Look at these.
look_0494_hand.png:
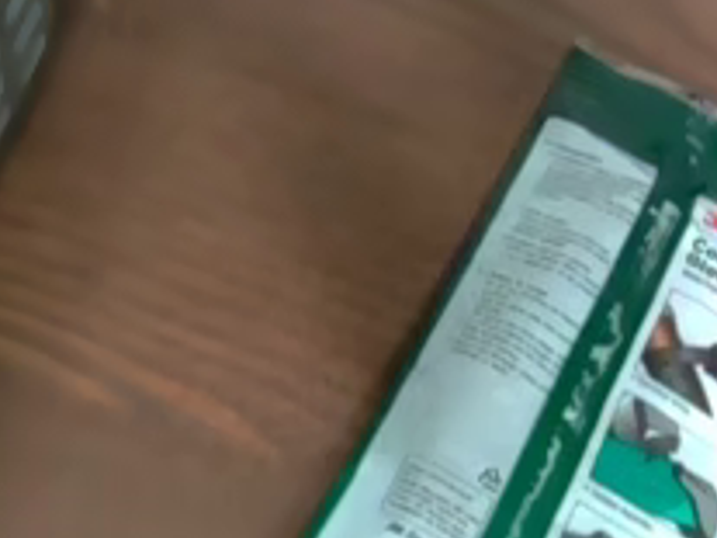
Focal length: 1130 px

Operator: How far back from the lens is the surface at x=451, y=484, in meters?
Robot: 0.389 m
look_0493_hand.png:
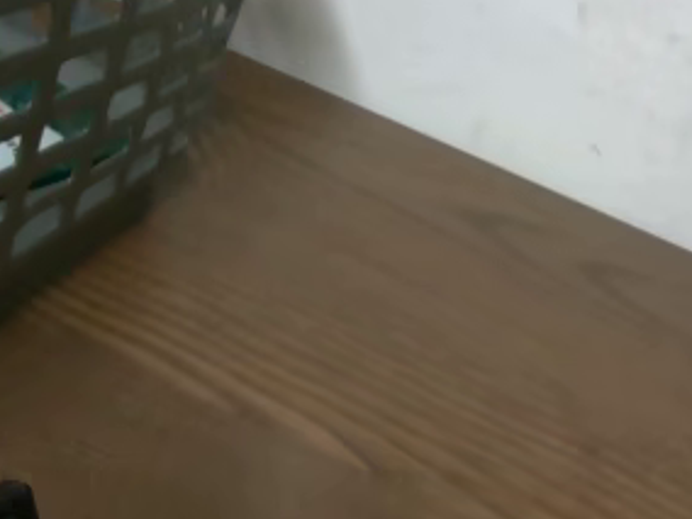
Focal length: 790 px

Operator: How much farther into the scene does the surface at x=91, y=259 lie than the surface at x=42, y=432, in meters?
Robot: 0.086 m
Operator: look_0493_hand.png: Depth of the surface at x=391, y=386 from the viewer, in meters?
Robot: 0.374 m
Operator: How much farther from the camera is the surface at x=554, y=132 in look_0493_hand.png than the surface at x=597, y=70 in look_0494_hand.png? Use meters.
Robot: 0.119 m
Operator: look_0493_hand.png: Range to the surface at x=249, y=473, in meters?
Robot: 0.311 m
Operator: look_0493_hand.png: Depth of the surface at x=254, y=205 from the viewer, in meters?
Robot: 0.468 m
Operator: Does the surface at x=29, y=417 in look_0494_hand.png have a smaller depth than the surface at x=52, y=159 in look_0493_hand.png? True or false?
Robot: false
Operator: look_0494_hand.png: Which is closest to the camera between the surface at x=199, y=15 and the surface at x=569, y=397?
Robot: the surface at x=569, y=397
